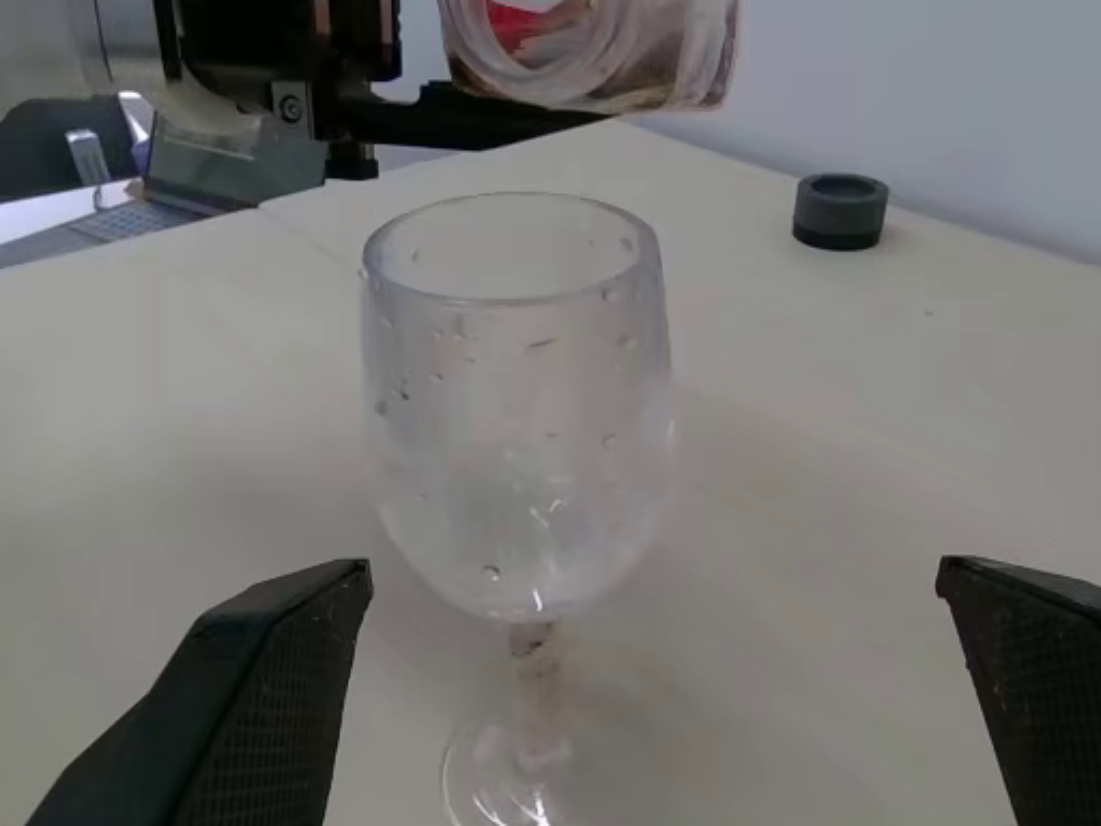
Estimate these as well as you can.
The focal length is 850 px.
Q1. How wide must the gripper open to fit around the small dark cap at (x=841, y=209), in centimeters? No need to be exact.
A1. About 6 centimeters across.

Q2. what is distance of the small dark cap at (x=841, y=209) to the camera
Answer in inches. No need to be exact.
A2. The depth is 24 inches.

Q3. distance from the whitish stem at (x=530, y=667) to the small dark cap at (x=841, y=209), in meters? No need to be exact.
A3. They're about 0.49 meters apart.

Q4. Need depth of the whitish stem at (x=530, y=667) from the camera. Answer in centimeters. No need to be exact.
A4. About 25 centimeters.

